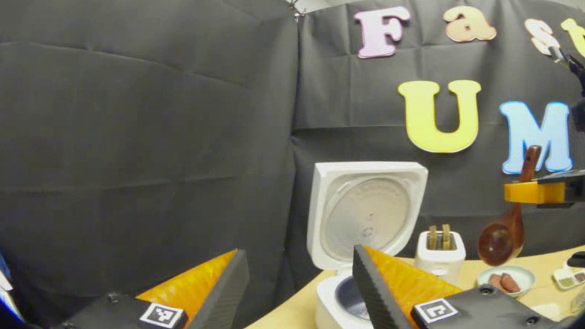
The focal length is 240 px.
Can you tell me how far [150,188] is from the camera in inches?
25.77

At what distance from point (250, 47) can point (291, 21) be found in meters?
0.492

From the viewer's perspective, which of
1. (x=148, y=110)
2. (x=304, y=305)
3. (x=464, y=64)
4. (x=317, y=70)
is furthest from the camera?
(x=317, y=70)

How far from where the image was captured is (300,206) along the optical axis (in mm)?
1186

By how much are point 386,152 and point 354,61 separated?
55.7 centimetres

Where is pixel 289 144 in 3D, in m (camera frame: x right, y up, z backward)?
(-0.016, 0.118, -1.224)

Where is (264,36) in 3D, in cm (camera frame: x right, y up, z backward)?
(-14.3, 73.3, -104.3)

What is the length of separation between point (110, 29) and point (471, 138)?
135.9 cm

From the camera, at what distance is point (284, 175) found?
118.4 centimetres

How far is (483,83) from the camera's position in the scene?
70.9 cm

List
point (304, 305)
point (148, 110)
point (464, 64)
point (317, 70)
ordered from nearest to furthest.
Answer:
point (304, 305), point (148, 110), point (464, 64), point (317, 70)

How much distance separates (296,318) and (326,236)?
29.6 cm

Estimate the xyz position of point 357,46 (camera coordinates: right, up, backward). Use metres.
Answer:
(0.343, 0.693, -1.075)

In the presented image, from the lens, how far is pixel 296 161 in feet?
3.996

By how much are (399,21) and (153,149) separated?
129.9 cm

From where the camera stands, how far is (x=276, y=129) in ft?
3.750

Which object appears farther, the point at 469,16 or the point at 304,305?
the point at 469,16

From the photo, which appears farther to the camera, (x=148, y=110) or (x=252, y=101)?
(x=252, y=101)

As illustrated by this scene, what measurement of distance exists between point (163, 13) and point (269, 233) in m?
1.158

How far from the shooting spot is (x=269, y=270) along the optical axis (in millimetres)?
1104

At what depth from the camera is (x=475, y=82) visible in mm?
732

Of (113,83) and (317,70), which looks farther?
(317,70)

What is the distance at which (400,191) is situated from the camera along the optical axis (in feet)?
1.553
